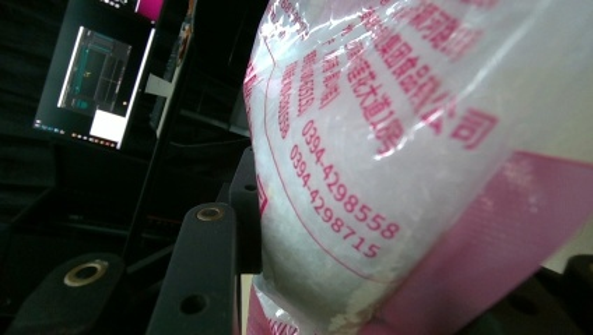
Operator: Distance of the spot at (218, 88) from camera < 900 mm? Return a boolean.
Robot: false
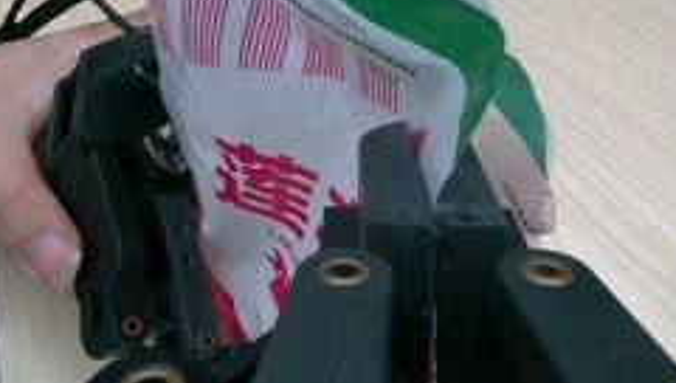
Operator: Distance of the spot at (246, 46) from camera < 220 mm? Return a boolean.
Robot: true
